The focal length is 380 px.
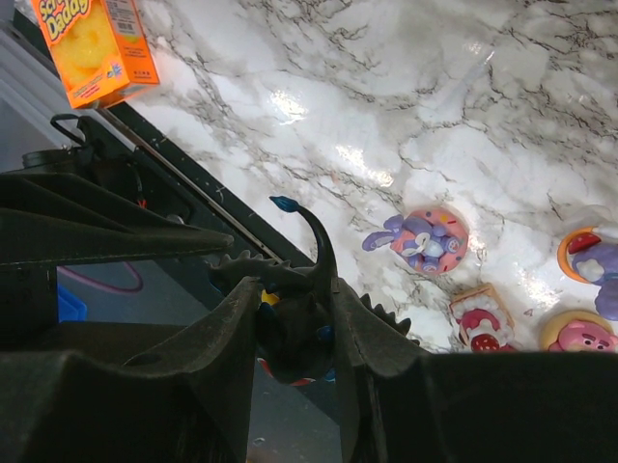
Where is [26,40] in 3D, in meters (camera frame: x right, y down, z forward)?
(-0.376, -0.254, 0.494)

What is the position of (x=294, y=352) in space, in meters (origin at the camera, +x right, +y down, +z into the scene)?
(-0.006, 0.044, 0.140)

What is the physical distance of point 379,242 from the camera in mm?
307

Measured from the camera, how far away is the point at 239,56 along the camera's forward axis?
0.38 metres

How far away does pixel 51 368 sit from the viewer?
0.03m

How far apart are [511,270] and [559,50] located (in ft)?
0.59

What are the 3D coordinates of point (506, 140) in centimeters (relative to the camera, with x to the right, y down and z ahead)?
(15.9, -7.6, 30.8)

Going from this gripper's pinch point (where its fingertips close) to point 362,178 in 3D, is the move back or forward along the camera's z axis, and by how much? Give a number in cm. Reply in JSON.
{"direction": "forward", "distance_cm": 21.8}

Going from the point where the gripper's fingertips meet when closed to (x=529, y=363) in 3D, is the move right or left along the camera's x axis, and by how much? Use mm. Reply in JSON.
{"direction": "right", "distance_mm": 25}

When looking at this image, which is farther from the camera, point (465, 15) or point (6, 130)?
point (6, 130)

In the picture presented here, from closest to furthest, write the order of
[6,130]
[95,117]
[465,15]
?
[465,15] < [95,117] < [6,130]

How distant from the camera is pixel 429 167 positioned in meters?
0.34

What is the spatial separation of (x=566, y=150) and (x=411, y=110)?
0.411 ft

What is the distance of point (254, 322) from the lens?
11.5 cm

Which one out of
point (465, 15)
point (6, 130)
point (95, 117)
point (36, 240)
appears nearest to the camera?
point (36, 240)

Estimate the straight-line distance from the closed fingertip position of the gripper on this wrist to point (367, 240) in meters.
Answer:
0.16

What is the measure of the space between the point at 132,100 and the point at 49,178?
347mm

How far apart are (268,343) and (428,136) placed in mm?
258

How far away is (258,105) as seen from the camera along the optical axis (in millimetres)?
387

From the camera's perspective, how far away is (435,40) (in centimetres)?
30.5

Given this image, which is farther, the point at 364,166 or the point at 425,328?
the point at 425,328

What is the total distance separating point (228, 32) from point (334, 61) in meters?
0.12

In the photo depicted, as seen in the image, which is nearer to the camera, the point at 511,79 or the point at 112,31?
the point at 511,79

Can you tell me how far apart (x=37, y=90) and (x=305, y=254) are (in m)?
0.44

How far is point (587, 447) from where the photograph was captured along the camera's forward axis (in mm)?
29

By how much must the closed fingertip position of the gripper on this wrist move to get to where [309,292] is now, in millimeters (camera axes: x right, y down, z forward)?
(5, 5, 9)

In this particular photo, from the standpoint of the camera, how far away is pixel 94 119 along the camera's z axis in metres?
0.48
